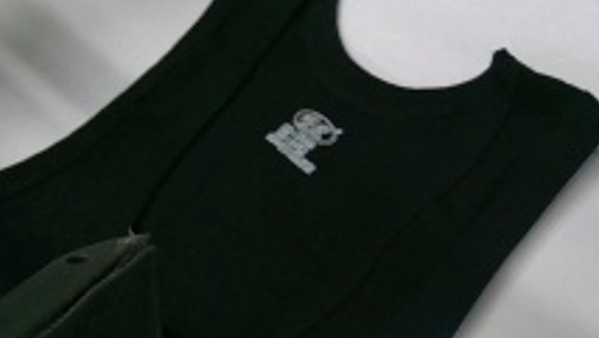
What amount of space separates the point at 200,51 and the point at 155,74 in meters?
0.023

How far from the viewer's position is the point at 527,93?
22.4cm

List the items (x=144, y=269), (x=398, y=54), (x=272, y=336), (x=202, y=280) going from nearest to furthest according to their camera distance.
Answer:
(x=144, y=269)
(x=272, y=336)
(x=202, y=280)
(x=398, y=54)

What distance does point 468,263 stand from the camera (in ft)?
0.652

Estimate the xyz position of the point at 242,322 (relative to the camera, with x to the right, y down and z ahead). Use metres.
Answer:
(-0.020, 0.055, 0.221)

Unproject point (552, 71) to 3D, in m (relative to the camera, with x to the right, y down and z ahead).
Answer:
(0.099, -0.039, 0.229)

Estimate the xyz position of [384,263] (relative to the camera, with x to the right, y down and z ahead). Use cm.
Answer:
(3.0, 3.4, 21.1)

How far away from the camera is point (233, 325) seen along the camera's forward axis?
222mm

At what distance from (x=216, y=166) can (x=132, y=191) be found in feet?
0.127

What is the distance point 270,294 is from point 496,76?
120 millimetres

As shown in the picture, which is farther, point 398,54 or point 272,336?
point 398,54

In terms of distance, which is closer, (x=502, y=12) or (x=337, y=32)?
(x=502, y=12)

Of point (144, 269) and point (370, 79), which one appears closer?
point (144, 269)

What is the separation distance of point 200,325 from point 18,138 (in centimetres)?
15.4

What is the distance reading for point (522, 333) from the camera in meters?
0.184

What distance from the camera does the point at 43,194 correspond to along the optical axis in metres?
0.291

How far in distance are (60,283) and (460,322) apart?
0.144 metres

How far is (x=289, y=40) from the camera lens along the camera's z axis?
284mm

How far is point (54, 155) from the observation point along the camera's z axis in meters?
0.302

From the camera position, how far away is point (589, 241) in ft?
0.626

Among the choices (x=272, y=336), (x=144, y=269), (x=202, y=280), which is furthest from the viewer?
(x=202, y=280)

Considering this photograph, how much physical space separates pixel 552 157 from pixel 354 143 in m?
0.077

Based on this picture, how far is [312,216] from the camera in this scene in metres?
0.233
